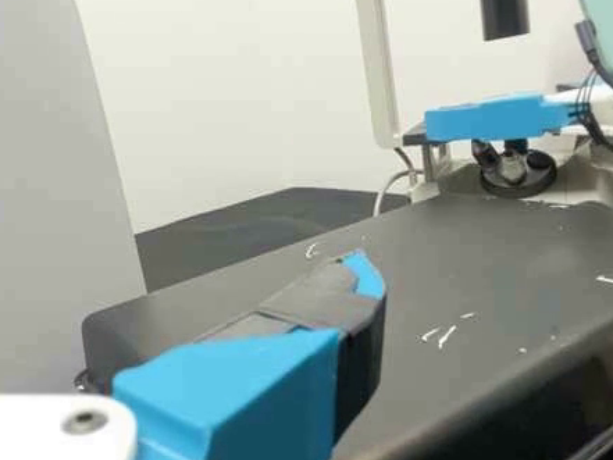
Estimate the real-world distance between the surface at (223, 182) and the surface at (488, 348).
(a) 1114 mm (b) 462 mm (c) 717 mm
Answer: a
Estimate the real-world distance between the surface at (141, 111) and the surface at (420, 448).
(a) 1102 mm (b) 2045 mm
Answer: a
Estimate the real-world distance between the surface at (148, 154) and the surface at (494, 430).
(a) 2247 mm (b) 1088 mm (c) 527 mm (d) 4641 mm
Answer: b
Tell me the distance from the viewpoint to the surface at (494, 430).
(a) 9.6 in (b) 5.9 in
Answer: a
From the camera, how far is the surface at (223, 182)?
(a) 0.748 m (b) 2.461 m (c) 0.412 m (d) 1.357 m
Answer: d
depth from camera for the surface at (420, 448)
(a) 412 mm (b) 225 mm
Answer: b
